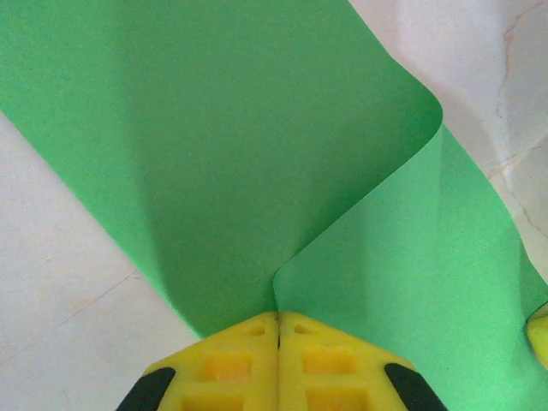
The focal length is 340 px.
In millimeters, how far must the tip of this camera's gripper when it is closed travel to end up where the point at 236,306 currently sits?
14

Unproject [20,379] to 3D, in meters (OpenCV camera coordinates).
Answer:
(-0.062, 0.043, 0.082)

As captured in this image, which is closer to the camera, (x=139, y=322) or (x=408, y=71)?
(x=139, y=322)

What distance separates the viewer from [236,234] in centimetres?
9.5

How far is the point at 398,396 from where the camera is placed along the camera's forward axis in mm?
54

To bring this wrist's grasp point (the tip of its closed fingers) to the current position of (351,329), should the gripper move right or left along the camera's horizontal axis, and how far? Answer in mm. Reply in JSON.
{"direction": "right", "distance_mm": 21}

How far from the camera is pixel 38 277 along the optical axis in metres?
0.084

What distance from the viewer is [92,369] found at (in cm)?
8.5

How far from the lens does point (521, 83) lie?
11.8 cm

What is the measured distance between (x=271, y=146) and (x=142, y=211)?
4.0 cm

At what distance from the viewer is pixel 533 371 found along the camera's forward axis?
11.2 cm

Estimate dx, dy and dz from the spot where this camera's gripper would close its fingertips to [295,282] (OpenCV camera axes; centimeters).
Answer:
(0.5, -1.3, 0.3)

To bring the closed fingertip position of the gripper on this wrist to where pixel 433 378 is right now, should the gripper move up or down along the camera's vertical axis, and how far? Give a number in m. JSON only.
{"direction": "down", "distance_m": 0.020}

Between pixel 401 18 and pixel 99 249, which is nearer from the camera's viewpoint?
pixel 99 249

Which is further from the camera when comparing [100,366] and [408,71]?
[408,71]

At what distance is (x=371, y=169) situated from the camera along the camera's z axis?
104 mm

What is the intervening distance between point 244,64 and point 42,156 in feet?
0.195

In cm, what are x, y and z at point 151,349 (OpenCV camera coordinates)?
(-3.2, 3.8, 8.9)

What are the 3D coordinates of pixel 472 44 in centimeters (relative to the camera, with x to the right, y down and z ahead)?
(6.8, -5.6, 11.5)

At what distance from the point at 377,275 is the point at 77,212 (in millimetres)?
85

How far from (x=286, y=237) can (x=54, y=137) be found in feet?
0.220

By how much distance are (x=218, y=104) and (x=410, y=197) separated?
2.54 inches

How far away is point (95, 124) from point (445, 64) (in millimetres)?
111

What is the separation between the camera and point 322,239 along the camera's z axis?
0.099m

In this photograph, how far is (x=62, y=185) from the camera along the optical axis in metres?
0.086
